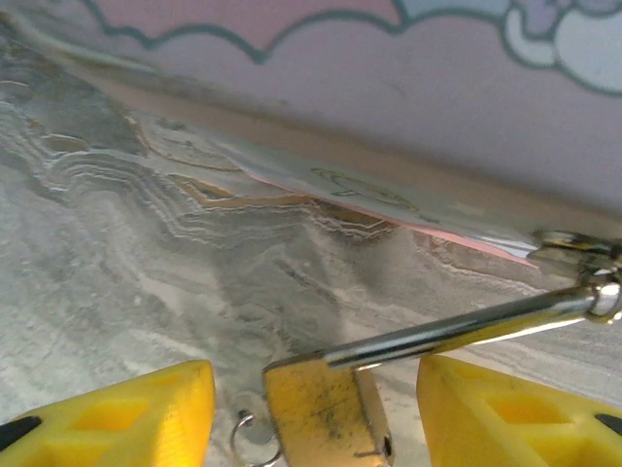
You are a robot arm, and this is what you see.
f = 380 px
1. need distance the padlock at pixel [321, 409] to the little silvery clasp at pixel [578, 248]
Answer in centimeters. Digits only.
6.4
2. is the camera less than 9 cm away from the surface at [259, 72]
yes
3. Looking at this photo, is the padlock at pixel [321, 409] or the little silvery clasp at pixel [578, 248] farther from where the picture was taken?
padlock
